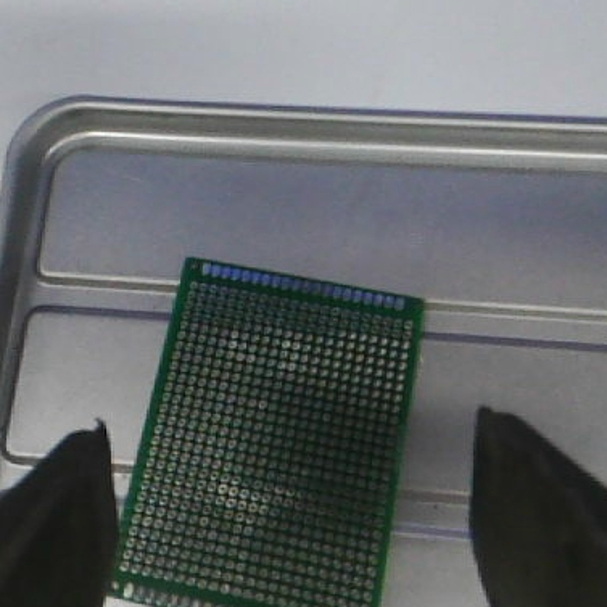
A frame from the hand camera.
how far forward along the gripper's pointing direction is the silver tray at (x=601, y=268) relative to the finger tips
The silver tray at (x=601, y=268): 84 mm.
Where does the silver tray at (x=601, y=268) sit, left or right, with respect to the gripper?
The silver tray at (x=601, y=268)? right.
